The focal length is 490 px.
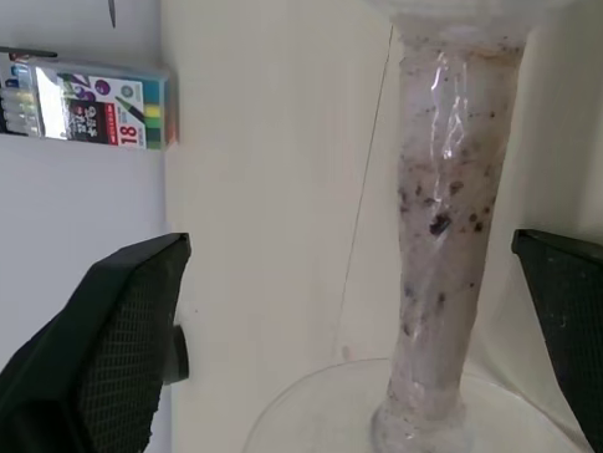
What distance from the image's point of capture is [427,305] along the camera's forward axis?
89 mm

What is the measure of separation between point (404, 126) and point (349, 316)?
12.4cm

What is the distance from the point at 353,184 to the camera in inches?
6.89

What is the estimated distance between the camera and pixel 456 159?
0.077 metres

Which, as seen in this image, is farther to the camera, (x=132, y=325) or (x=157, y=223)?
(x=157, y=223)

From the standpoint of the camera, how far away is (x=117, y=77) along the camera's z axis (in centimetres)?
40.6

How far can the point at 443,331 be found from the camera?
0.091m

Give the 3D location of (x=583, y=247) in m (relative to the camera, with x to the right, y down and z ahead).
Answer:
(0.051, 0.004, 0.086)

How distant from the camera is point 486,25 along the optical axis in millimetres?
69

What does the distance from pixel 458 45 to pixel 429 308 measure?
0.046 m

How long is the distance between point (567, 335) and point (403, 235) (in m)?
0.032

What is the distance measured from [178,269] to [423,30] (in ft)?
0.198

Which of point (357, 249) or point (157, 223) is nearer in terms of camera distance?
point (357, 249)

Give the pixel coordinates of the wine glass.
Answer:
(448, 215)

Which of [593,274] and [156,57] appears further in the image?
[156,57]

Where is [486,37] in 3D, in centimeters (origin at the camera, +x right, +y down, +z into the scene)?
(2.7, -2.8, 6.9)

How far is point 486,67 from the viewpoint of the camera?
0.232 feet

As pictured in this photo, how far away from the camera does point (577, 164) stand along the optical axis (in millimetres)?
92
